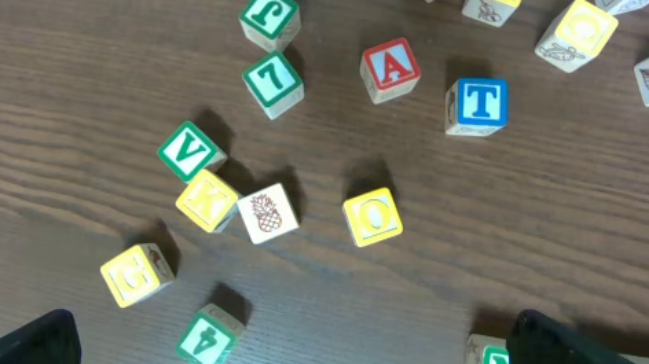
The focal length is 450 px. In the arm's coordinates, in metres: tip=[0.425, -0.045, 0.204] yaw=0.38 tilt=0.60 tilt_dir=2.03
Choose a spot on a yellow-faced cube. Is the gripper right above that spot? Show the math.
Yellow-faced cube: at (370, 210)
Going straight down, the gripper lands at: (303, 273)
Gap right in the picture ≈ 0.042 m
Gap up in the picture ≈ 0.041 m
Picture right, in the arm's axes = (cos(yaw), sin(yaw)) = (cos(0.38), sin(0.38)) = (0.929, 0.371)
Picture up, in the arm's axes = (-sin(yaw), cos(yaw)) = (-0.371, 0.929)
Move = gap right * picture right + gap up * picture up = 0.042 * (0.929, 0.371) + 0.041 * (-0.371, 0.929) = (0.024, 0.054) m
Goal = tip + move = (0.425, -0.045) + (0.024, 0.054) = (0.449, 0.009) m
Length of the move = sqrt(0.024^2 + 0.054^2) = 0.059 m
Lined up (within 0.02 m)? 0.059 >= 0.02, so no
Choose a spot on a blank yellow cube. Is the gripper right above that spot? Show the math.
Blank yellow cube: at (138, 274)
Going straight down, the gripper lands at: (303, 273)
Gap right in the picture ≈ -0.103 m
Gap up in the picture ≈ 0.000 m
Picture right, in the arm's axes = (cos(yaw), sin(yaw)) = (cos(0.38), sin(0.38)) = (0.929, 0.371)
Picture up, in the arm's axes = (-sin(yaw), cos(yaw)) = (-0.371, 0.929)
Move = gap right * picture right + gap up * picture up = -0.103 * (0.929, 0.371) + 0.000 * (-0.371, 0.929) = (-0.096, -0.038) m
Goal = tip + move = (0.425, -0.045) + (-0.096, -0.038) = (0.329, -0.083) m
Length of the move = sqrt((-0.096)^2 + (-0.038)^2) = 0.103 m
Lined up (within 0.02 m)? 0.103 >= 0.02, so no
